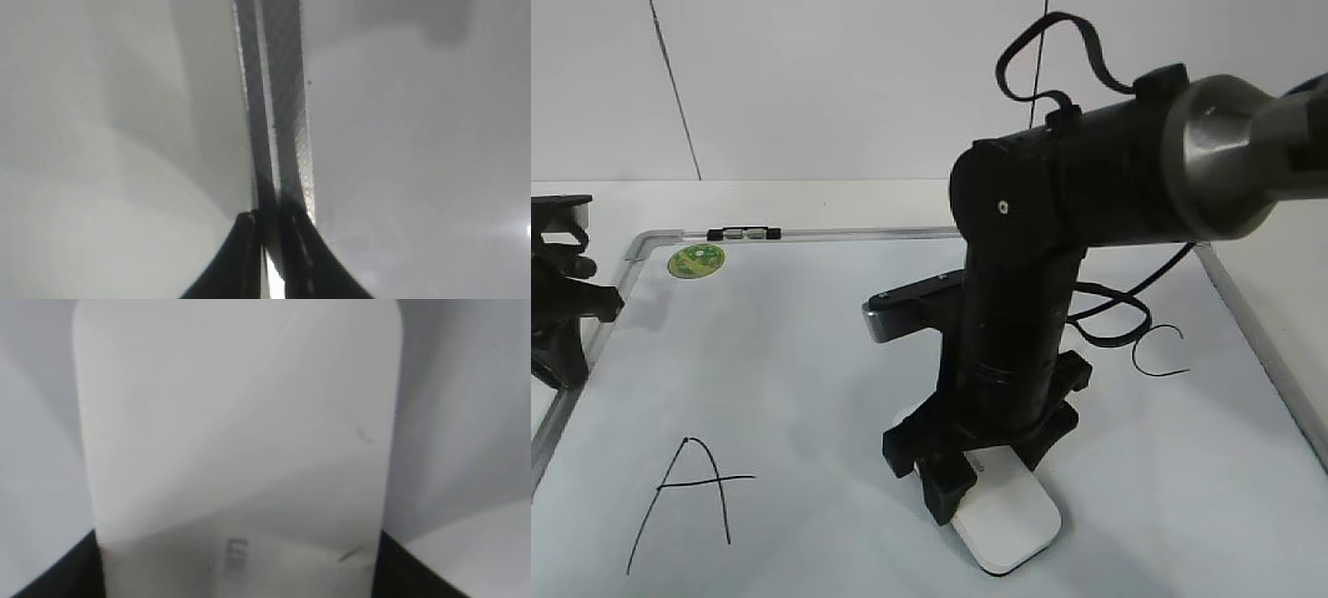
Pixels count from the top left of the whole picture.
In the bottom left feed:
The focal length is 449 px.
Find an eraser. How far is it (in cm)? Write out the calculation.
Pixel: (239, 434)
Edges: (87, 472), (387, 472)
Apparent size = 387 - 87 = 300 px
Real size ≈ 6.0 cm
Distance = focal length * real size / apparent size = 449 * 6.0 / 300 = 9.0 cm
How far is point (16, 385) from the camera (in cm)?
12.3
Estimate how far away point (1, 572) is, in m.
0.153
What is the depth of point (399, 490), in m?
0.119
